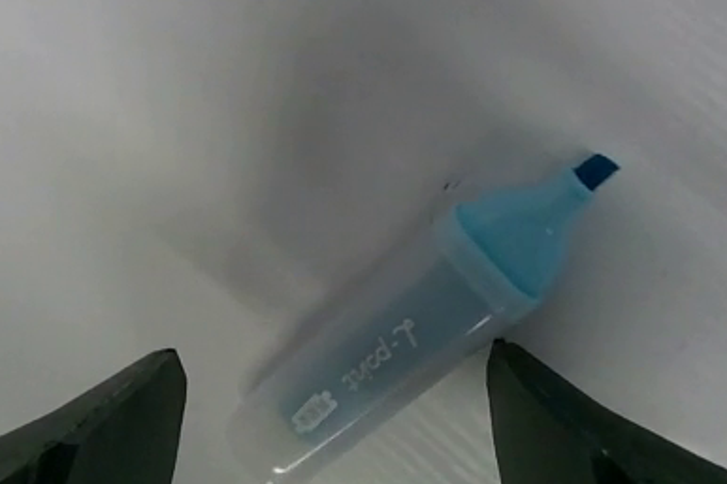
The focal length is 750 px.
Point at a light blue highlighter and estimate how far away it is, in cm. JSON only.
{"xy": [484, 266], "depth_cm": 13.7}
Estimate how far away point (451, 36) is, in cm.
13.3
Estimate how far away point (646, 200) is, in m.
0.130
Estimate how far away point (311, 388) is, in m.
0.169
